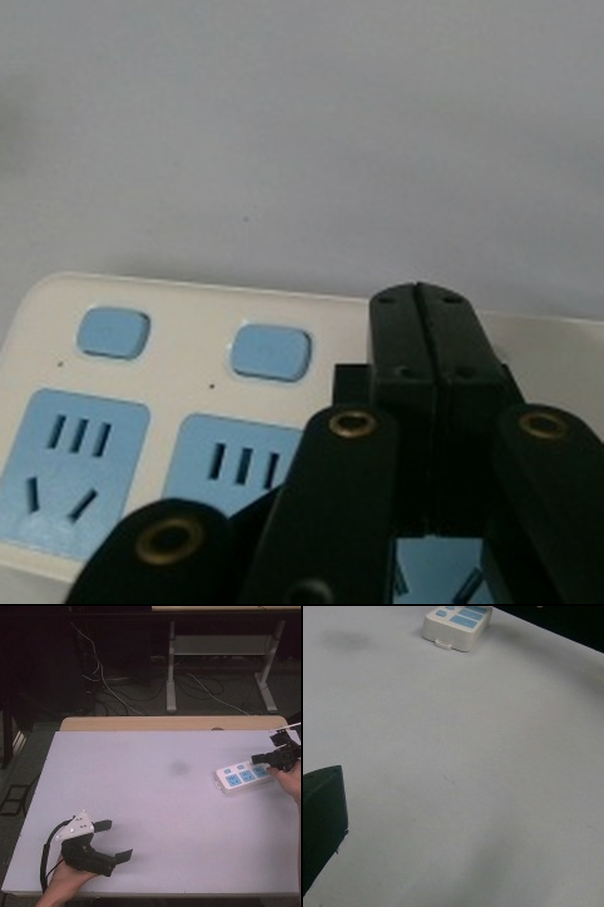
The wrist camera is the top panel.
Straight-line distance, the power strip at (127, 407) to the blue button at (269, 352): 3.6 centimeters.
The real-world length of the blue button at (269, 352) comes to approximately 1.8 centimeters.
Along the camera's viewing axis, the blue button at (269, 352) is 12.9 centimeters out.
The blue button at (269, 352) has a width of 1.2 centimeters.
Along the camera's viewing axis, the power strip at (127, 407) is 13.2 centimeters out.
